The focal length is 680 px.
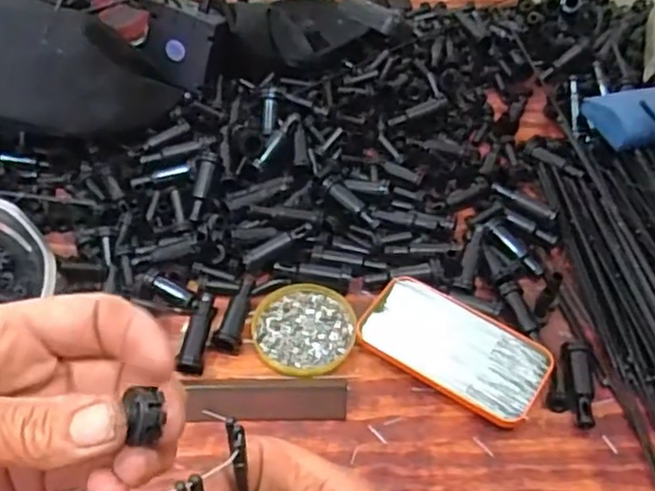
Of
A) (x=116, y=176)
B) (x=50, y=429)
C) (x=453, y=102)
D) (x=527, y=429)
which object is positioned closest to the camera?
(x=50, y=429)

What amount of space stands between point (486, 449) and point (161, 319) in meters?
0.283

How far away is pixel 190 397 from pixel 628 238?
1.336 ft

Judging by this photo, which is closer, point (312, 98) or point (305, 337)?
point (305, 337)

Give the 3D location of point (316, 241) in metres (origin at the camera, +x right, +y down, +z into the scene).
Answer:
(-0.010, -0.004, 0.602)

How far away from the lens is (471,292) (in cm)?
57.7

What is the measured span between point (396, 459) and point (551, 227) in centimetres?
26.4

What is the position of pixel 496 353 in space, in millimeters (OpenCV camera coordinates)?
(136, 87, 541)

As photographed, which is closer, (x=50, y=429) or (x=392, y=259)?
(x=50, y=429)

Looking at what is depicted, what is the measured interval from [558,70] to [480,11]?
0.474 ft

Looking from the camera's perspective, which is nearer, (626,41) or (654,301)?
(654,301)

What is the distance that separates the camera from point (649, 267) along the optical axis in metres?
0.590

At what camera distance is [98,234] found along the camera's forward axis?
1.998 feet

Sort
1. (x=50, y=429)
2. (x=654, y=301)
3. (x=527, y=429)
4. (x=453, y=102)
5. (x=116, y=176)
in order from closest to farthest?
(x=50, y=429)
(x=527, y=429)
(x=654, y=301)
(x=116, y=176)
(x=453, y=102)

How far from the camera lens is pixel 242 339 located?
0.552 m

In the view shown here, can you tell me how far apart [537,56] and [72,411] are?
74.2cm

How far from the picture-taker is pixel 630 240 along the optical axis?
61.1 centimetres

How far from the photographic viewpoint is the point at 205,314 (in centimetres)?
54.7

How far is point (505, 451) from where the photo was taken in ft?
1.621

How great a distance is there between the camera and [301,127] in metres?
0.674

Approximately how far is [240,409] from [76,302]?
0.280m

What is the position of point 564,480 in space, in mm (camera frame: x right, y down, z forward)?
(169, 167, 482)

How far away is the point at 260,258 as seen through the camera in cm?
57.9
